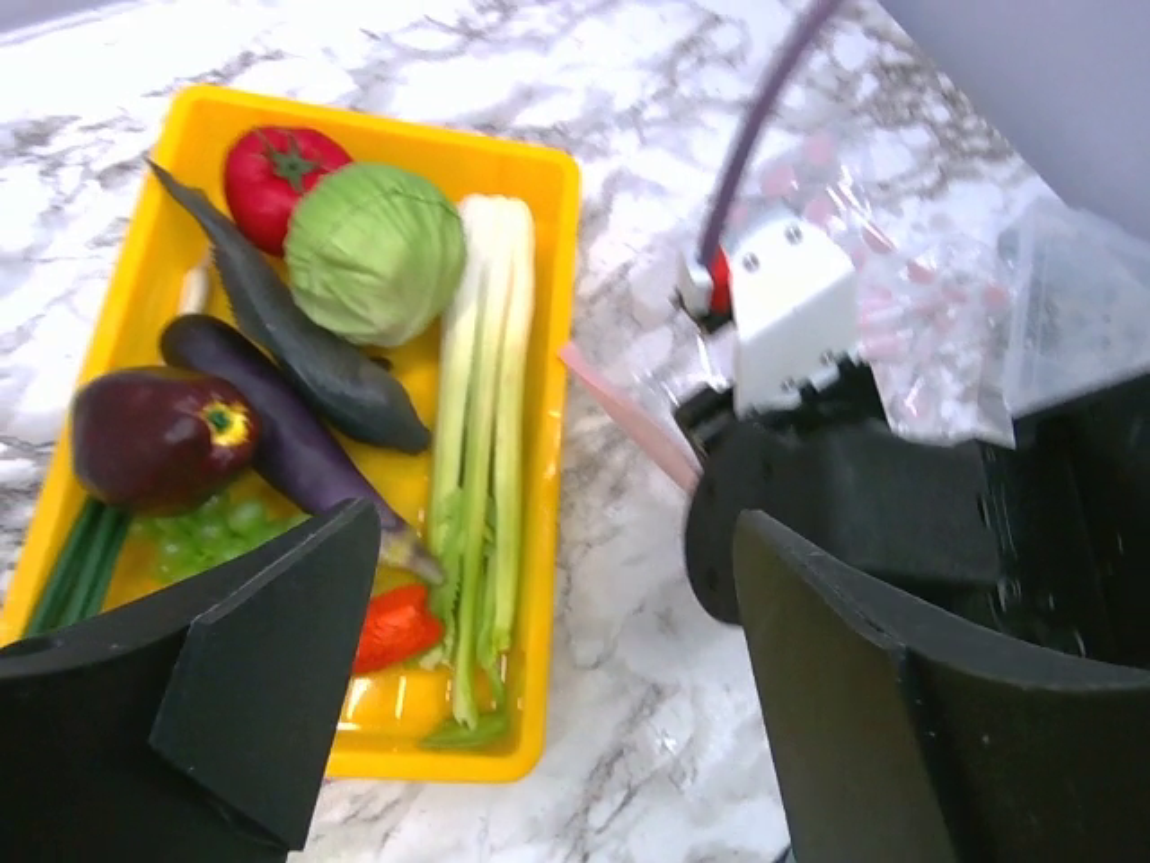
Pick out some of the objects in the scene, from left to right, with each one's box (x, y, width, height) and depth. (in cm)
1. yellow tray: [0, 86, 579, 696], 37.7 cm
2. green onion: [25, 498, 104, 138], 32.1 cm
3. round purple eggplant: [70, 367, 191, 149], 30.1 cm
4. green grape bunch: [133, 493, 174, 91], 35.7 cm
5. dark green cucumber: [149, 162, 282, 293], 38.9 cm
6. long purple eggplant: [160, 315, 284, 268], 37.3 cm
7. red pepper: [225, 126, 127, 131], 40.1 cm
8. green cabbage: [284, 162, 183, 185], 35.4 cm
9. red pepper: [352, 584, 92, 90], 34.9 cm
10. celery stalk: [428, 198, 63, 453], 42.7 cm
11. celery stalk: [451, 201, 61, 527], 41.1 cm
12. celery stalk: [480, 201, 54, 468], 41.5 cm
13. clear plastic bag: [859, 236, 154, 212], 55.3 cm
14. clear plastic container: [1003, 198, 147, 223], 55.5 cm

